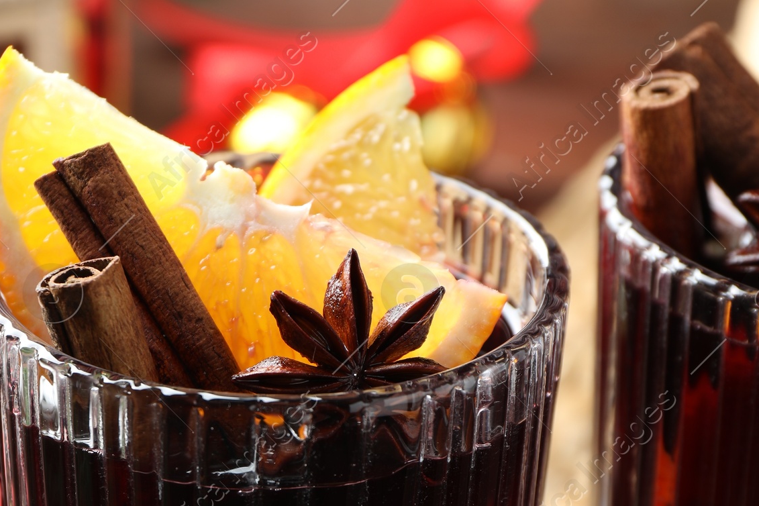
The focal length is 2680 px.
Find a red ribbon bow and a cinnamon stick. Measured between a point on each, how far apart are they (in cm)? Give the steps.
Red ribbon bow: at (417, 7), depth ≈ 61.0 cm
Cinnamon stick: at (148, 262), depth ≈ 37.7 cm
Offset across the image ≈ 9.3 cm
Depth offset = 61.0 − 37.7 = 23.3 cm
Straight-line distance = √(offset across the image² + depth offset²) = √(9.3² + 23.3²) = 25.1 cm
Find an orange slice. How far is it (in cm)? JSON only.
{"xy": [190, 217], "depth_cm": 38.6}
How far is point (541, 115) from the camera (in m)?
0.648
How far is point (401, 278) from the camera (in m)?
0.387
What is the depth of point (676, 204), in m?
0.413
